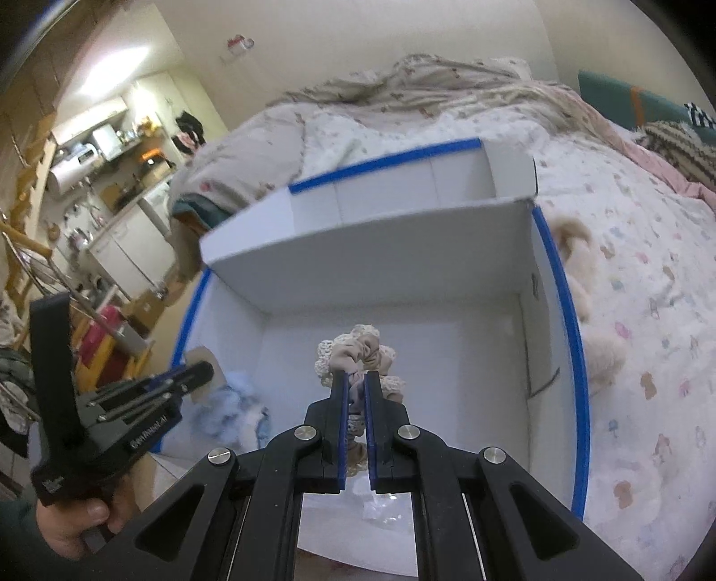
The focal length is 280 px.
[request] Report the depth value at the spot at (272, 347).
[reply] 34.8 cm
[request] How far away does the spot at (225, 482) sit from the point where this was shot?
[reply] 5.2 cm
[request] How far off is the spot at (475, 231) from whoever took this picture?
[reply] 19.5 cm
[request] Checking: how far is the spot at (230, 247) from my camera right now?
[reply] 32.8 cm
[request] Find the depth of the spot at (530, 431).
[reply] 18.5 cm
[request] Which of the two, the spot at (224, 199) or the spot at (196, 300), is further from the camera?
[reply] The spot at (224, 199)
